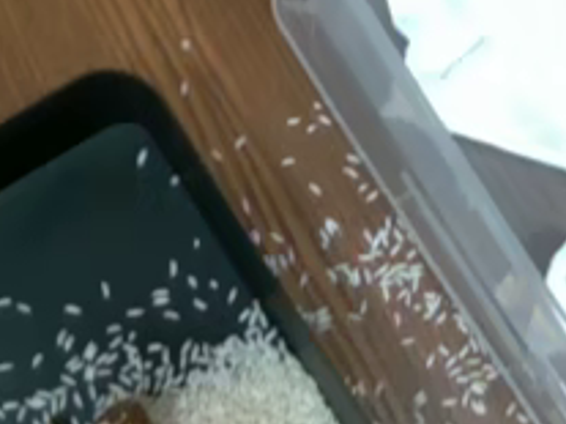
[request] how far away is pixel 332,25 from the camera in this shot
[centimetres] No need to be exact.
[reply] It's 38 centimetres away.
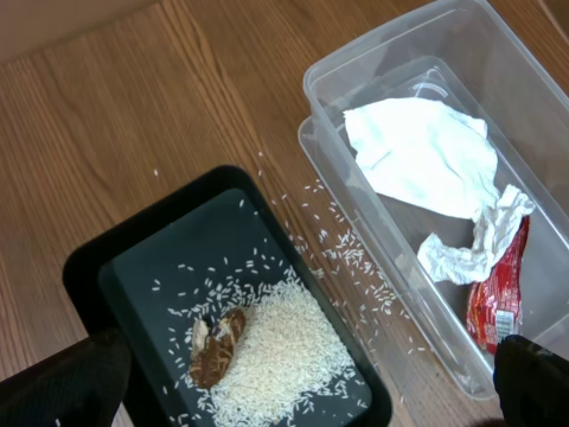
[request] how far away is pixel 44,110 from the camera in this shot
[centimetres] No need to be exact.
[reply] It's 44 centimetres away.
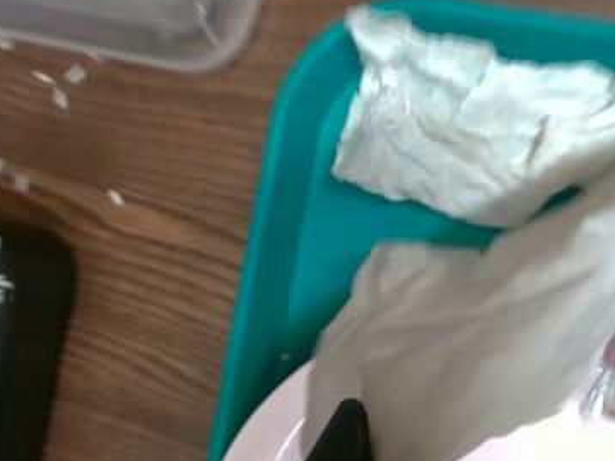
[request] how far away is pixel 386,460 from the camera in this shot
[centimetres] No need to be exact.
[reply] It's 7 centimetres away.
